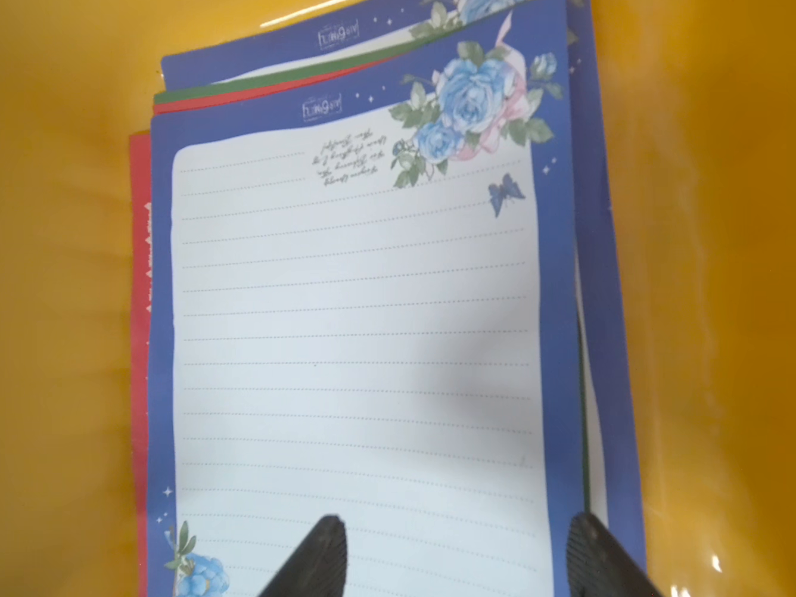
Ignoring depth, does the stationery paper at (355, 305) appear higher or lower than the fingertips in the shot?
higher
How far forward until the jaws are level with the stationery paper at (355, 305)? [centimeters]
6.3
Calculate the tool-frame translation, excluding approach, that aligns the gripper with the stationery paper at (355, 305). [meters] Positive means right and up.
[-0.033, 0.028]
